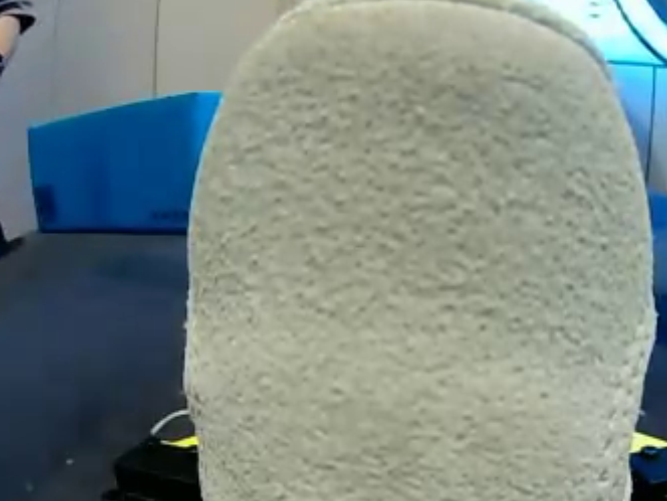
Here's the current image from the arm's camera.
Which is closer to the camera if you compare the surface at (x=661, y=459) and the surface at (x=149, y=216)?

The surface at (x=661, y=459)

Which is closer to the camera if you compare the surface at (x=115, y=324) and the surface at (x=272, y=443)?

The surface at (x=272, y=443)

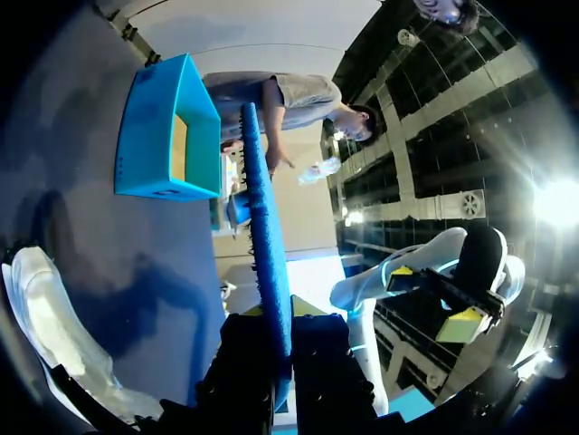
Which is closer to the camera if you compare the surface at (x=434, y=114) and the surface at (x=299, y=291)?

The surface at (x=299, y=291)

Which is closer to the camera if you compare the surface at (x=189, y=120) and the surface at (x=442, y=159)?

The surface at (x=189, y=120)

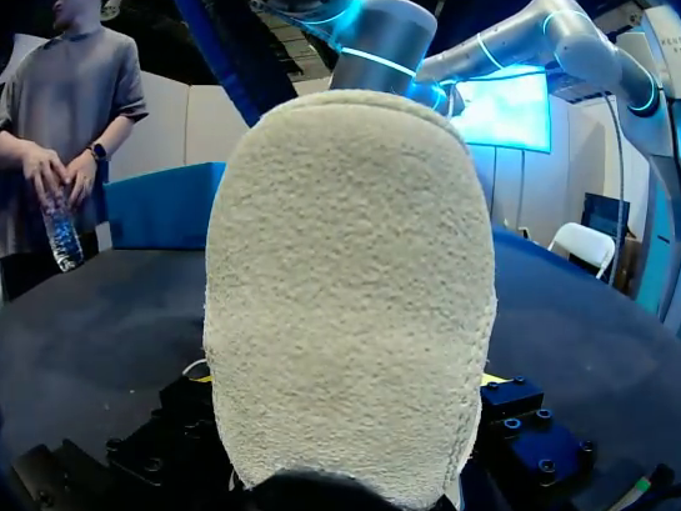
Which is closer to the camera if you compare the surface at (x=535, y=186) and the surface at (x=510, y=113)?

The surface at (x=510, y=113)

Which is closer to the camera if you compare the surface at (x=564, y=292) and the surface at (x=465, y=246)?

The surface at (x=465, y=246)

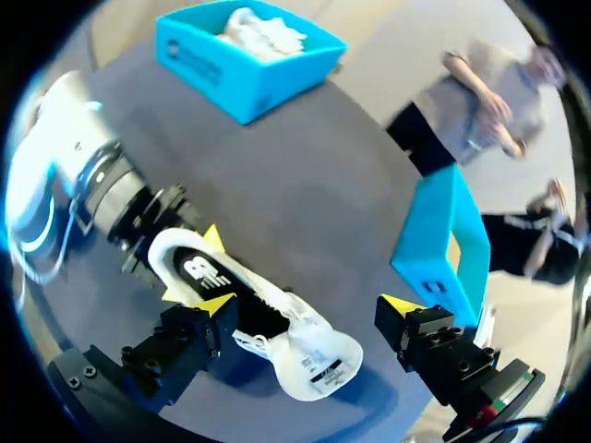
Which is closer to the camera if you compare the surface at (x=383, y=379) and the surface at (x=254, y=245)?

The surface at (x=254, y=245)

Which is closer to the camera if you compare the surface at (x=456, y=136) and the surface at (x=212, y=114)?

The surface at (x=212, y=114)

